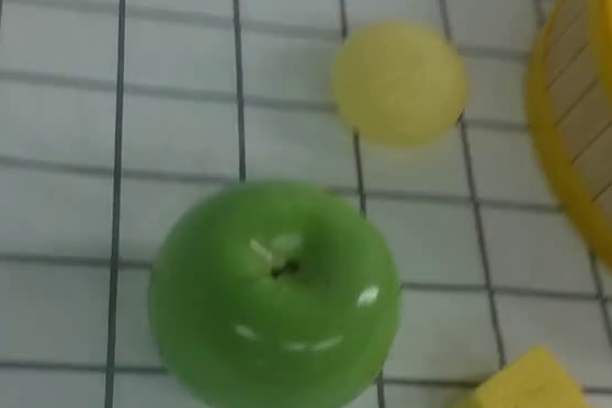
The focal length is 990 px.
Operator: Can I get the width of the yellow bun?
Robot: around 5.3 cm
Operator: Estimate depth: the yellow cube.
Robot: around 32.5 cm
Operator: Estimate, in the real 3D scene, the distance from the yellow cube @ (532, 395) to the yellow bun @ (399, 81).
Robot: around 13.0 cm
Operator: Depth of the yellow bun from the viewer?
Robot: around 38.0 cm
